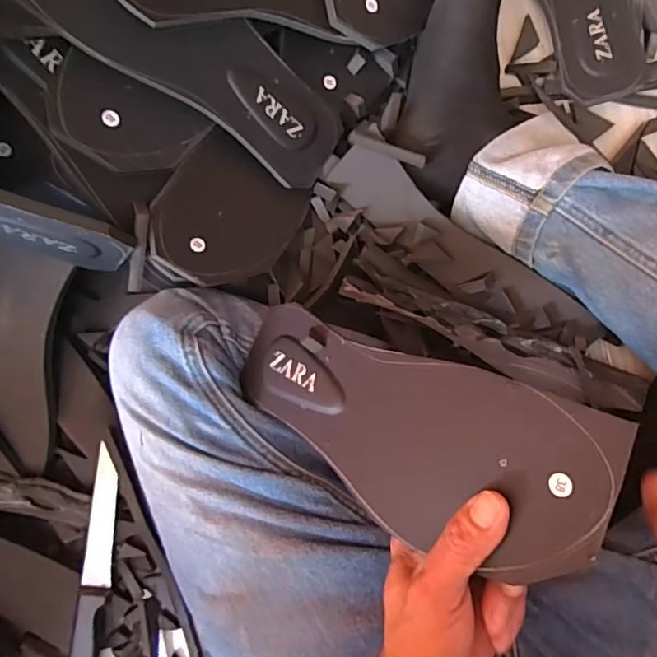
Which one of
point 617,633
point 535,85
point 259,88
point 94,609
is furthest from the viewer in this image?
point 94,609

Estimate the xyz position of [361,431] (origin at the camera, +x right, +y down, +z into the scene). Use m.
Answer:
(0.020, 0.061, 0.319)

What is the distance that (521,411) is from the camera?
0.867 ft

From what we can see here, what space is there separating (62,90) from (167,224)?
0.353 feet

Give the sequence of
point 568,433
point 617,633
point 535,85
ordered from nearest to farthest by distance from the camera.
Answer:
point 568,433
point 617,633
point 535,85

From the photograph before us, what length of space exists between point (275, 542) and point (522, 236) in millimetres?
289

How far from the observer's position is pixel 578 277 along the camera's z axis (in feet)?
1.267

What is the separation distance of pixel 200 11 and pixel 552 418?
348 mm

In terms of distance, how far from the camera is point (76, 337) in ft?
1.623

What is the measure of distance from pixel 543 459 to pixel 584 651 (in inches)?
6.99

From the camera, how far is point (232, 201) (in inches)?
15.99

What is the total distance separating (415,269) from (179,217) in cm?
19.5

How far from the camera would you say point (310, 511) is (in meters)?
0.368

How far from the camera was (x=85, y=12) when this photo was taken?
1.100ft

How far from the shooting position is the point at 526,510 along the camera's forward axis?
0.837 ft

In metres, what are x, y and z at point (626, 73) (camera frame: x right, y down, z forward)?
(0.259, -0.221, 0.418)

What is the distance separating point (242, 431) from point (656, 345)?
0.992ft

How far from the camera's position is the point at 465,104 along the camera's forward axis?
0.405 meters

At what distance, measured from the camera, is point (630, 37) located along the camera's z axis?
41.9 cm

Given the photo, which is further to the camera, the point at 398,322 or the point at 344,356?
the point at 398,322

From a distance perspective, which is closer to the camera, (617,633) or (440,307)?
(617,633)

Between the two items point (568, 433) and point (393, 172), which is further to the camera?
point (393, 172)

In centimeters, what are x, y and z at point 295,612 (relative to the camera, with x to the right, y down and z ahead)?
(-2.1, 19.0, 36.7)
